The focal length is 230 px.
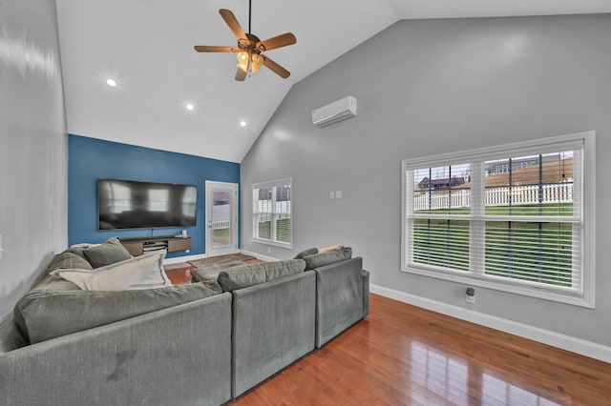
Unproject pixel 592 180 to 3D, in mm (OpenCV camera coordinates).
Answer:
(2484, -194, 2018)

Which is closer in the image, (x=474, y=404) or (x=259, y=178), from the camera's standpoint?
(x=474, y=404)

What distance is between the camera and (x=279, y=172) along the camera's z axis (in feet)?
17.0

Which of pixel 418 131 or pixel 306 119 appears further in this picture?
pixel 306 119

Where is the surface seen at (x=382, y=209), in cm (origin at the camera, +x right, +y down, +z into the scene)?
(112, 9, 340)

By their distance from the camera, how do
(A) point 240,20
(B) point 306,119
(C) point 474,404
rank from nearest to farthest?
(C) point 474,404, (A) point 240,20, (B) point 306,119

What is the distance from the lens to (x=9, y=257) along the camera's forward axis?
4.10ft

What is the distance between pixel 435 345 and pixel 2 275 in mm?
3118

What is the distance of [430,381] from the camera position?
1.77 meters

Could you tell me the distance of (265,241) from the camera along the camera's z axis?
18.2 ft

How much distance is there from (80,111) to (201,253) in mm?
3533

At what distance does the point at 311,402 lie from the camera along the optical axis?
1565mm

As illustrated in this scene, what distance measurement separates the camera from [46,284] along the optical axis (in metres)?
1.30

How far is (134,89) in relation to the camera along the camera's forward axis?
12.6ft

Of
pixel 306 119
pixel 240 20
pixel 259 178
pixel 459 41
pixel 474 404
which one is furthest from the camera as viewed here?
pixel 259 178

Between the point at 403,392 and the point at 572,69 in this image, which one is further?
the point at 572,69

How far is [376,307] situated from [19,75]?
3714 millimetres

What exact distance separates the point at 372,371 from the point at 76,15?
5.04 metres

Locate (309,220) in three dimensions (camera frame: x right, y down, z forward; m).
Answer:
(0.08, 0.34, 4.50)

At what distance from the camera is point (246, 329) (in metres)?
1.58

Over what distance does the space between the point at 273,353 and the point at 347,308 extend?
959 mm

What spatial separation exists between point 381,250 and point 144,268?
9.43ft

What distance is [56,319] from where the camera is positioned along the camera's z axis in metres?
1.01
